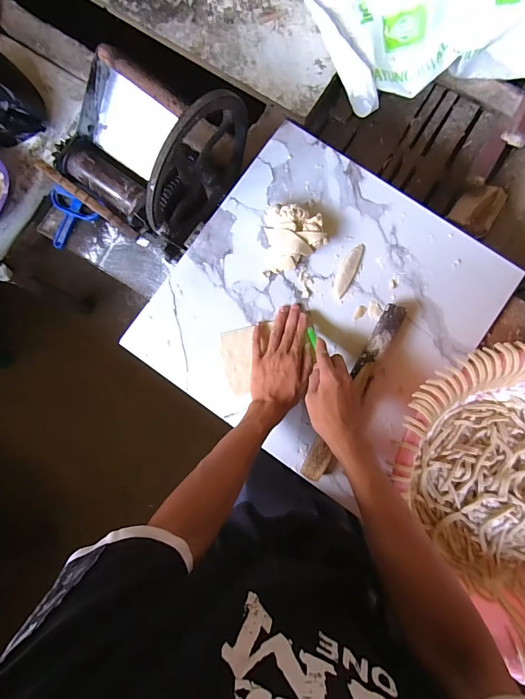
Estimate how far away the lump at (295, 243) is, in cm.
60.7
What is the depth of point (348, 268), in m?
0.609
